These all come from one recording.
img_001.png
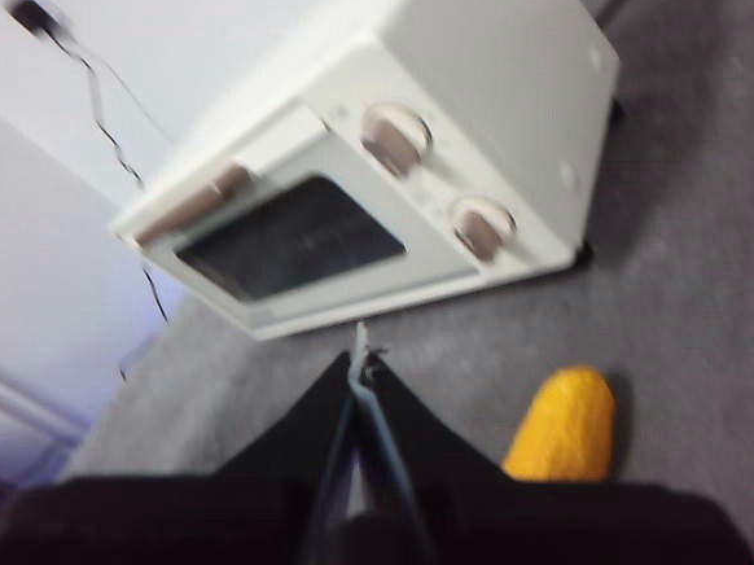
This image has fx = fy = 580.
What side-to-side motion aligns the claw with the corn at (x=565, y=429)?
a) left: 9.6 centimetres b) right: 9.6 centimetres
b)
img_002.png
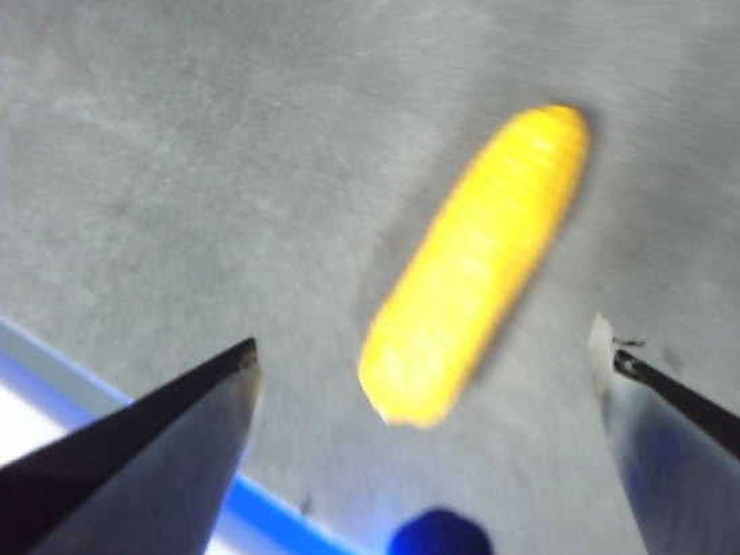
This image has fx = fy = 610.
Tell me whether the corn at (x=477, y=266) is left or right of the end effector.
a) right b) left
a)
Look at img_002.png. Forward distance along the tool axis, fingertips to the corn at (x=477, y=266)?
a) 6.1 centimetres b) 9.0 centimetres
b)
